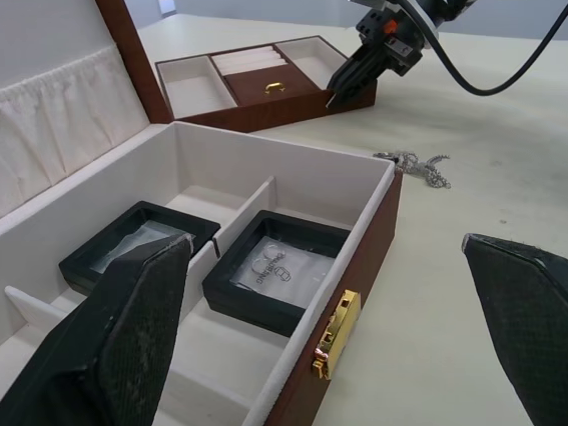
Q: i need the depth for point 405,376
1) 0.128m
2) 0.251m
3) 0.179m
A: 3
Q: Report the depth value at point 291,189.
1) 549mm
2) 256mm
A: 2
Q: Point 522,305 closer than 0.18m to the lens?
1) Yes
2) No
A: 1
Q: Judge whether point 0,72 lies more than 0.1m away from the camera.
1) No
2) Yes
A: 2
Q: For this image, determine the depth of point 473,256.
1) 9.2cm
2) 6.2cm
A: 1
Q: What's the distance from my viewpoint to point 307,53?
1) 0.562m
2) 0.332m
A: 1
